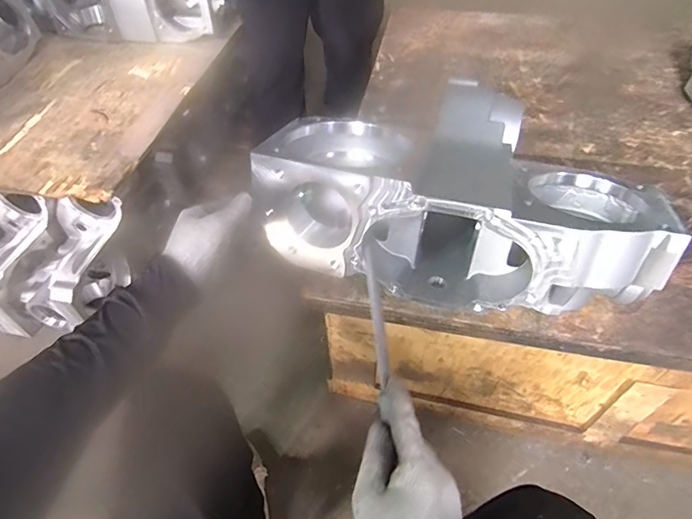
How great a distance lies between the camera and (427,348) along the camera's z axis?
81.0 cm

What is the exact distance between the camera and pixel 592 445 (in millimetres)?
911

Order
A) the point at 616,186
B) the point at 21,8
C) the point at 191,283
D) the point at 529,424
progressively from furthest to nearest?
the point at 21,8
the point at 529,424
the point at 616,186
the point at 191,283

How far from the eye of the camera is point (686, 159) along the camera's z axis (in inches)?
29.92

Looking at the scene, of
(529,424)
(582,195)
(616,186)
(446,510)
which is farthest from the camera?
(529,424)

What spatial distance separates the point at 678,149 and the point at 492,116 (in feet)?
1.362

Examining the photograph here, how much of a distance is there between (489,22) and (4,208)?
47.79 inches

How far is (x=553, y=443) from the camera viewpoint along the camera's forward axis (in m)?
0.931

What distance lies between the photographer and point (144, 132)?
0.914 m

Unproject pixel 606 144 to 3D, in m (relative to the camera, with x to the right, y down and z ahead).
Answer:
(0.456, -0.201, 0.791)

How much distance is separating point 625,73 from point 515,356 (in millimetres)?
643

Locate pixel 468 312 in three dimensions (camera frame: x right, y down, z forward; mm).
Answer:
(158, 68, 575)

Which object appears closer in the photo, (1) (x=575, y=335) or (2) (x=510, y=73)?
(1) (x=575, y=335)

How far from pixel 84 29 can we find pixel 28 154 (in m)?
0.548

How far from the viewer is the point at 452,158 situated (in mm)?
600

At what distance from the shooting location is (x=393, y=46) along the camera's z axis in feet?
3.404

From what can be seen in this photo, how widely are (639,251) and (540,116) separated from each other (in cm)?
47.8

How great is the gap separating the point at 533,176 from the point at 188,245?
412 mm

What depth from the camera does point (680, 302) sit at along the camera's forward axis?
23.03 inches

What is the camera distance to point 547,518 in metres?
0.450

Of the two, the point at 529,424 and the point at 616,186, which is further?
the point at 529,424

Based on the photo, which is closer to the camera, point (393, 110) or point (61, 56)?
point (393, 110)

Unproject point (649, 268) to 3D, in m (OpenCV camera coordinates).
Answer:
(0.314, 0.010, 0.468)
